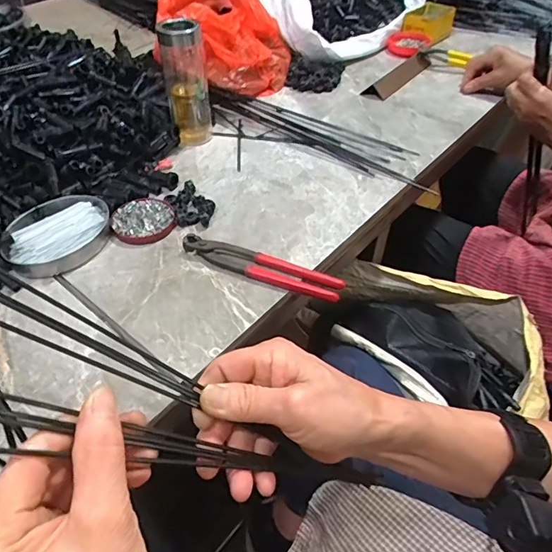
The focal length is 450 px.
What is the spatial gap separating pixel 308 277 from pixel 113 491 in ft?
1.17

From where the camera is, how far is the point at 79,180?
2.077 ft

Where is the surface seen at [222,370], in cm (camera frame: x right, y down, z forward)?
(-3.5, 6.1, 29.4)

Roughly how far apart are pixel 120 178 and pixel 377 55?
656mm

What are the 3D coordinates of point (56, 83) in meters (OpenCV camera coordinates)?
(-0.362, -0.317, 0.737)

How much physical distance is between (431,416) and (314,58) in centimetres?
80.6

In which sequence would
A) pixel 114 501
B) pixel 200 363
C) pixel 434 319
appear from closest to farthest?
pixel 114 501 → pixel 200 363 → pixel 434 319

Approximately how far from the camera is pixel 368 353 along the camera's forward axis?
68.0 centimetres

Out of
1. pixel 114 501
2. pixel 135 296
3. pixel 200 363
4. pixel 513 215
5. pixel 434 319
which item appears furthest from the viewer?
pixel 513 215

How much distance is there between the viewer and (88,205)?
1.982ft

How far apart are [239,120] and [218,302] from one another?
39.8 cm

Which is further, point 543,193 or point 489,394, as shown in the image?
point 543,193

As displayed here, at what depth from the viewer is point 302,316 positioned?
750 mm

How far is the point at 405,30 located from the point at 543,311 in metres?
0.69

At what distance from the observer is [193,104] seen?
0.72 meters

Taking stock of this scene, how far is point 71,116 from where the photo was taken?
2.283ft

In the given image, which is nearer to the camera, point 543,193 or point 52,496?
point 52,496

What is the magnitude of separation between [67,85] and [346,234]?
1.743 feet

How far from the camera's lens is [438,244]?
2.773 feet

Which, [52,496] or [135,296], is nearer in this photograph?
[52,496]

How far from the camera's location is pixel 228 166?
27.37 inches

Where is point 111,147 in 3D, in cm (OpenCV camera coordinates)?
(-24.3, -19.1, 66.4)

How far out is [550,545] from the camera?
11.51 inches
